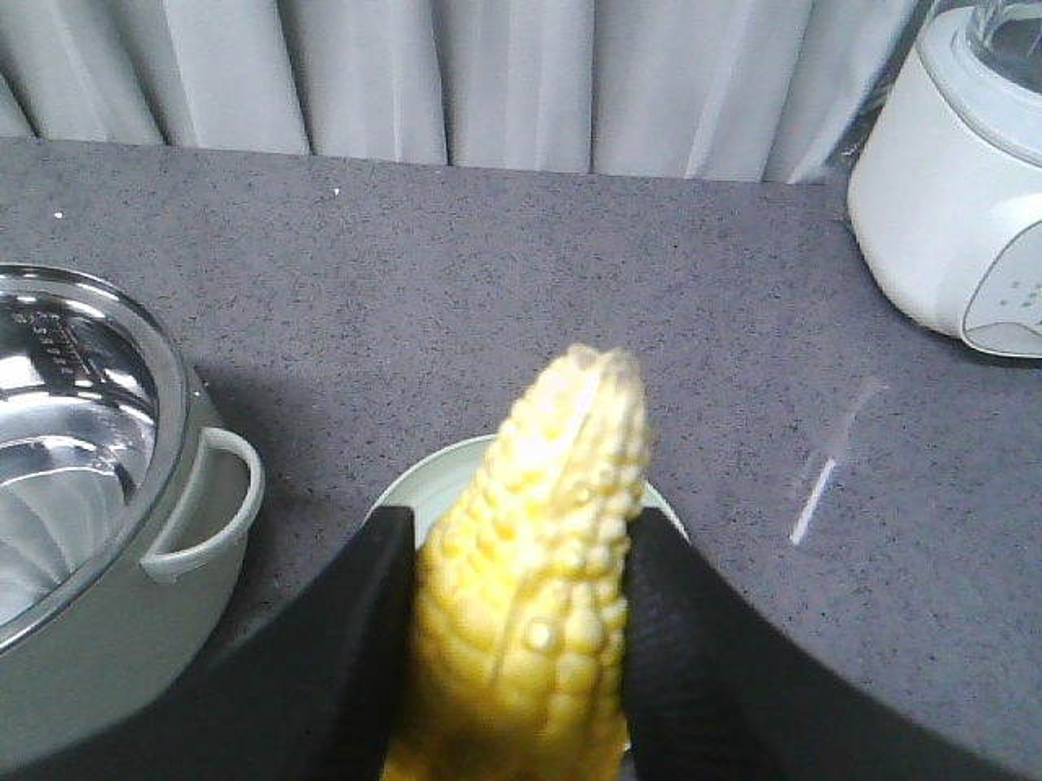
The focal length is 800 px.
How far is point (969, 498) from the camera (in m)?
0.523
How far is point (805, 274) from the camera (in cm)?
65.1
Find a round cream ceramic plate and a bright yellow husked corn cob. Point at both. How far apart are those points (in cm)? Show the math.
Round cream ceramic plate: pixel (429, 487), depth ≈ 50.1 cm
Bright yellow husked corn cob: pixel (515, 651), depth ≈ 10.1 cm
Difference across the image ≈ 6.9 cm
Depth difference = 50.1 - 10.1 = 40.0 cm
Straight-line distance = √(difference across the image² + depth difference²) = √(6.9² + 40.0²) = 40.6 cm
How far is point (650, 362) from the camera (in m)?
0.590
